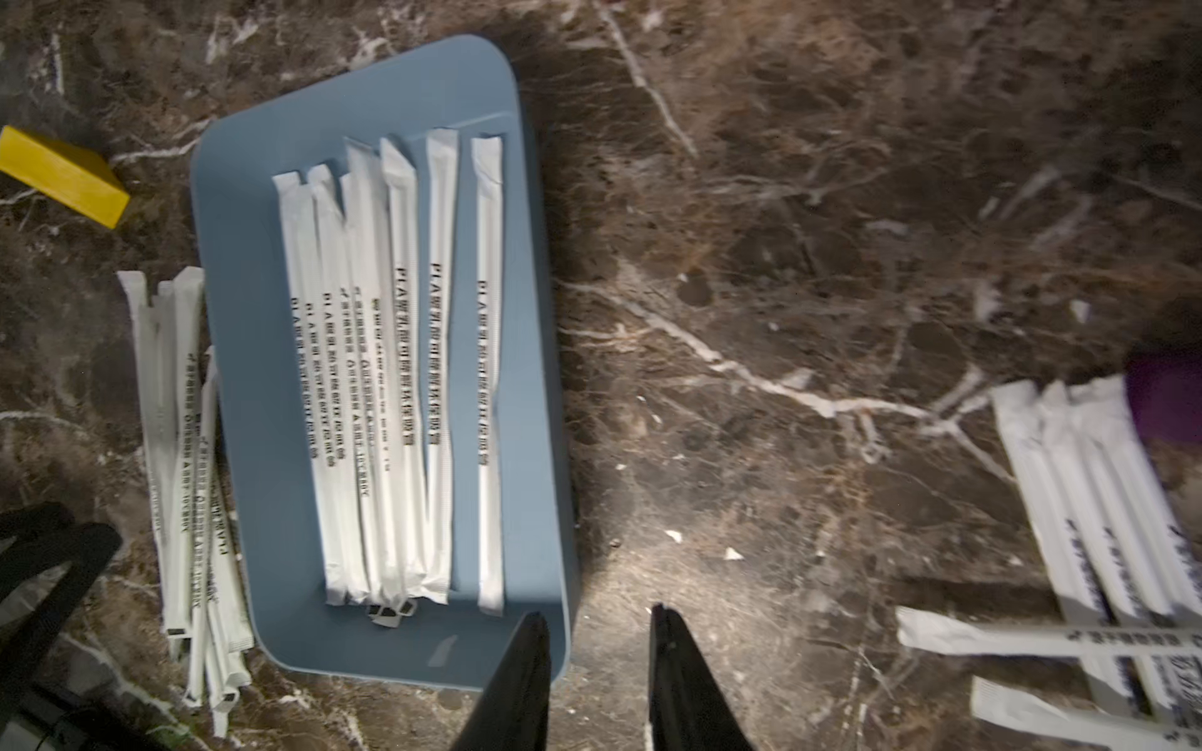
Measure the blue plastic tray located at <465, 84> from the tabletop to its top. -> 0.040 m
